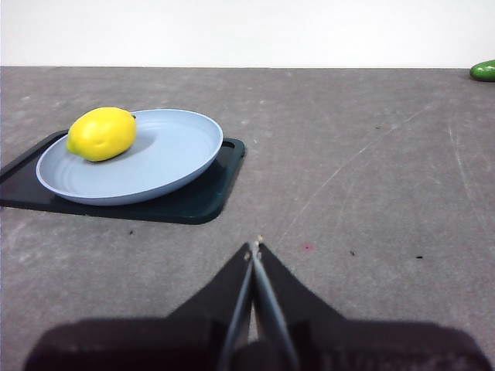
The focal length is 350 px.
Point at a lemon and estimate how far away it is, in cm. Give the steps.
Location: (104, 131)
Opposite edges: (100, 107), (100, 160)
Apparent size = 160 − 107 = 53 px
Physical size ≈ 6.0 cm
Depth = focal length × physical size / apparent size = 350 × 6.0 / 53 = 39.6 cm
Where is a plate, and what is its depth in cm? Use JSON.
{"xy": [178, 142], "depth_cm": 43.8}
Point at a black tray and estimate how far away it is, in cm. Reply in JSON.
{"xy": [198, 202], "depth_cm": 34.6}
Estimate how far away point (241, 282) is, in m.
0.10
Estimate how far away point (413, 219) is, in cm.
32.1
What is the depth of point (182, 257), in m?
0.29
